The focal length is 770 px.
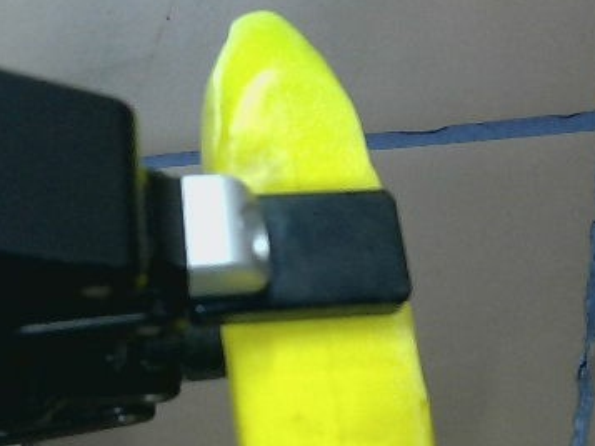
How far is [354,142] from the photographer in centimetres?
14.7

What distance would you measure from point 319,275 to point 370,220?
14 millimetres

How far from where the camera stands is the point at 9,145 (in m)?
0.11

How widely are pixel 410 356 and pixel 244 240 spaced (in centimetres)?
3.5

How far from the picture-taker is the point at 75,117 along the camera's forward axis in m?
0.12

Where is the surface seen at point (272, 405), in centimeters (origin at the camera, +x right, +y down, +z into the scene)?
(-0.4, 3.1, 12.8)

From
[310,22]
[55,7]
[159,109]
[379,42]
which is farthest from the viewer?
[55,7]

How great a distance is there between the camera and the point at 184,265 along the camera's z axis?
12.8cm

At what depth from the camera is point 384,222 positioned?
13.4 centimetres

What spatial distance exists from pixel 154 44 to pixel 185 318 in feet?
1.59

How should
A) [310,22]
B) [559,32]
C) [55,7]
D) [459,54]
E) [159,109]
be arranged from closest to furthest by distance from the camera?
1. [559,32]
2. [459,54]
3. [310,22]
4. [159,109]
5. [55,7]

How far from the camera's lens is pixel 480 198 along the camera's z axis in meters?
0.39

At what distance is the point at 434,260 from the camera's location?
0.40 metres

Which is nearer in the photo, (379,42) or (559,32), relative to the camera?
(559,32)

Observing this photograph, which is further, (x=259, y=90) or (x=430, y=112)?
(x=430, y=112)

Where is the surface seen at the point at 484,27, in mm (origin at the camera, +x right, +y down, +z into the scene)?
(98, -103, 417)

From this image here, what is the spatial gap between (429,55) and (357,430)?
0.34 metres

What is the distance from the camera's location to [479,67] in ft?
1.35

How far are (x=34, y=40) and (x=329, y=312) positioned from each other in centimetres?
63.1

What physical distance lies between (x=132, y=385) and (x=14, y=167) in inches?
2.30

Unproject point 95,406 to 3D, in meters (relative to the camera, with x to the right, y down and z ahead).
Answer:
(-0.043, 0.039, 0.160)

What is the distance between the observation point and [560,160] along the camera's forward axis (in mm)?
374

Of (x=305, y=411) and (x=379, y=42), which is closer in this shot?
(x=305, y=411)
